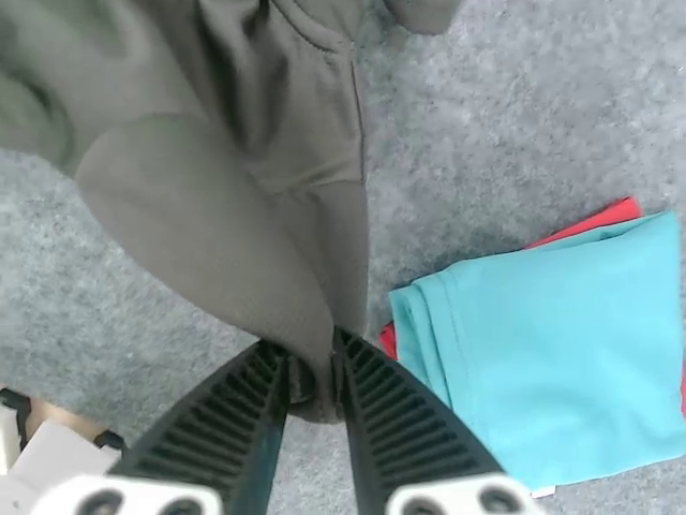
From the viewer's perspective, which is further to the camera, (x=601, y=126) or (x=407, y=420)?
(x=601, y=126)

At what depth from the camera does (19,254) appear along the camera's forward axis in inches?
9.07

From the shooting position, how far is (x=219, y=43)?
20.6 cm

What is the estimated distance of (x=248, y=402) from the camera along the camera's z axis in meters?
0.10

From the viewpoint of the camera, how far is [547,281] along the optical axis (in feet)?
0.86

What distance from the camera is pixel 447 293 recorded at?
24.5 centimetres

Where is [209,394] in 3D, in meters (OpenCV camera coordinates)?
(-0.029, 0.028, 0.099)

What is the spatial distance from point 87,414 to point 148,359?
4.3 centimetres

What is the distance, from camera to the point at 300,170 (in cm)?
22.5

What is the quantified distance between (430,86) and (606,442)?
0.733 feet

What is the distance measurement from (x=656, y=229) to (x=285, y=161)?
0.681 feet

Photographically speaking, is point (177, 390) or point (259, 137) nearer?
point (259, 137)

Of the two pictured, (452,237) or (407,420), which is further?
(452,237)

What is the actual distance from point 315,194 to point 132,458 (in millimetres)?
160

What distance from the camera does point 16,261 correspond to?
0.23m

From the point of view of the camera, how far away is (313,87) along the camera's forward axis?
0.22 m

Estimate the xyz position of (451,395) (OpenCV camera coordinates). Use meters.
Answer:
(0.049, 0.068, 0.240)

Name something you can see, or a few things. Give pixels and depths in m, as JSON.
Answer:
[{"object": "red shirt", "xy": [601, 216], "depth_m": 0.286}, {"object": "teal shirt", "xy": [547, 355], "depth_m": 0.266}]
